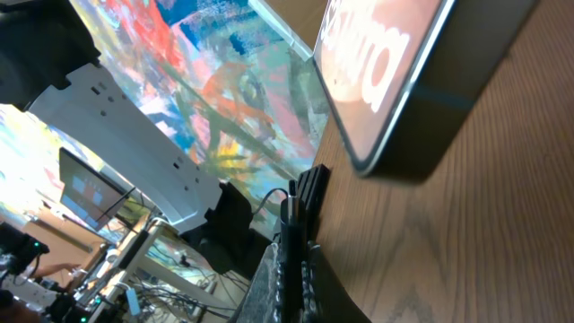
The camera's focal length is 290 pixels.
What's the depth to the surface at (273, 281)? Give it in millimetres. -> The surface at (273, 281) sits about 70 mm away.
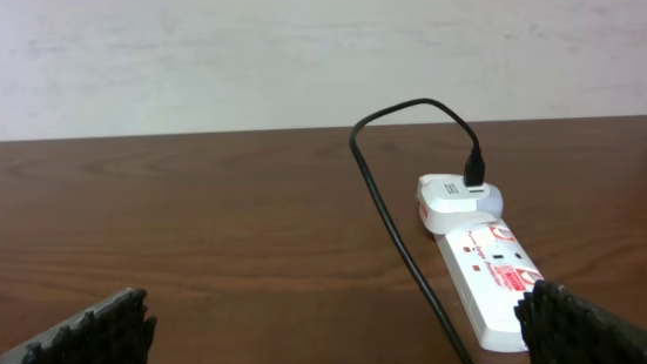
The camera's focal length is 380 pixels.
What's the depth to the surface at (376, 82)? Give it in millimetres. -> The surface at (376, 82) sits about 586 mm away.
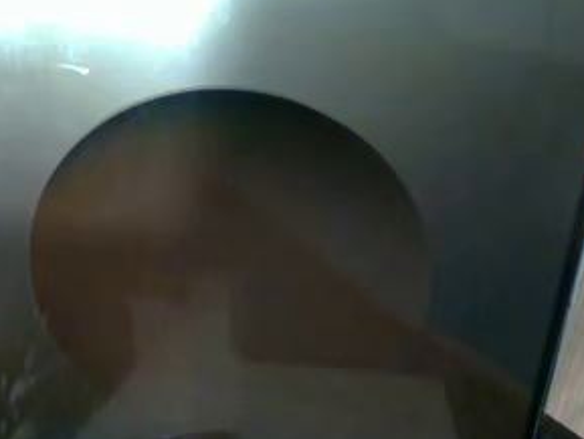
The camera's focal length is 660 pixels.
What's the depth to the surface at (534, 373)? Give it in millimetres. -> The surface at (534, 373) sits about 90 mm away.
